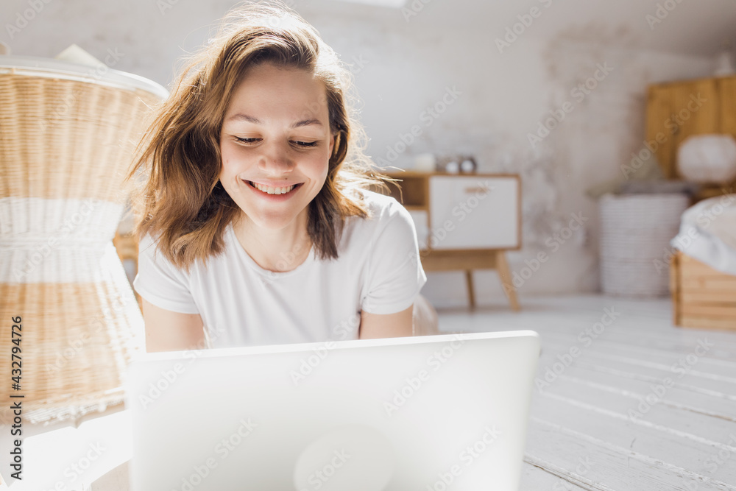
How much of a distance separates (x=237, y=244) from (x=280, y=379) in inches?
20.7

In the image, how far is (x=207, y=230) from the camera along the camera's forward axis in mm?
902

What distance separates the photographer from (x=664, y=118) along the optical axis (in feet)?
13.2

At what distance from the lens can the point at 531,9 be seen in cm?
344

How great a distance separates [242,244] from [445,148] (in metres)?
2.73

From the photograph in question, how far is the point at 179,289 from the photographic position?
91cm

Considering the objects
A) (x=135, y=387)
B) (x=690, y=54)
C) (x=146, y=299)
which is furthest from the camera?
(x=690, y=54)

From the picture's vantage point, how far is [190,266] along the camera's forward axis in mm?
893

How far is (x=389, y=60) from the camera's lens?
3.36 m

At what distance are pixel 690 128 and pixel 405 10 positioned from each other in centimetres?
224

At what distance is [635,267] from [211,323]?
3.32 meters

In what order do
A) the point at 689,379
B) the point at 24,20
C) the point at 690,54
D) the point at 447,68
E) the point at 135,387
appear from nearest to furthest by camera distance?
the point at 135,387
the point at 689,379
the point at 24,20
the point at 447,68
the point at 690,54

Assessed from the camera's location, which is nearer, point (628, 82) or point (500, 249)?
point (500, 249)

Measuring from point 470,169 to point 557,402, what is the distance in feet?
6.43

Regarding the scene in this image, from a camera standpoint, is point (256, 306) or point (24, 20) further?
point (24, 20)

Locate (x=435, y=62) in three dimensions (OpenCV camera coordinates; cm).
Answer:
(42, -115, 349)

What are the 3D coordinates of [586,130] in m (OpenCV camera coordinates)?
(1.56, -0.82, 3.95)

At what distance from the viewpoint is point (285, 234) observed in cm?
93

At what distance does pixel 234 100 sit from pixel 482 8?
2.96m

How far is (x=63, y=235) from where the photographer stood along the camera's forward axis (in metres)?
1.25

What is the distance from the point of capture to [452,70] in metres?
3.54

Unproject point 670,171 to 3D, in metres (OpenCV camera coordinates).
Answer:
(2.24, -0.54, 4.09)
